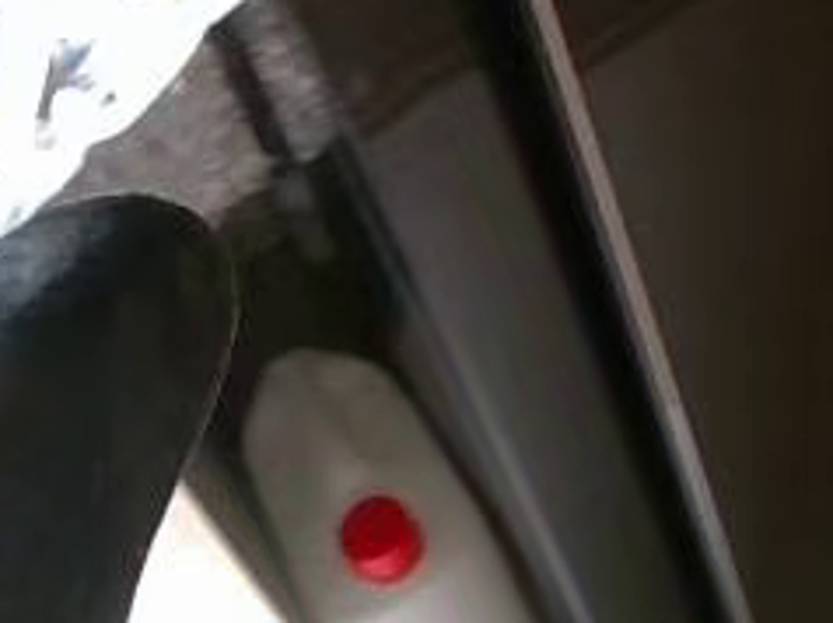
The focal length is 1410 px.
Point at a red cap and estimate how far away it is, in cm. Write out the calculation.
Pixel: (379, 533)
Edge pixels: (350, 510), (412, 571)
Span in the image = √((412 - 350)² + (571 - 510)²) = 87 px
True span ≈ 4.3 cm
Distance = focal length × true span / span in the image = 1410 × 4.3 / 87 = 69.7 cm
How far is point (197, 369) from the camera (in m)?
0.095
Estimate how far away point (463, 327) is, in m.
0.501
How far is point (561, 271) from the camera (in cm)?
50.6
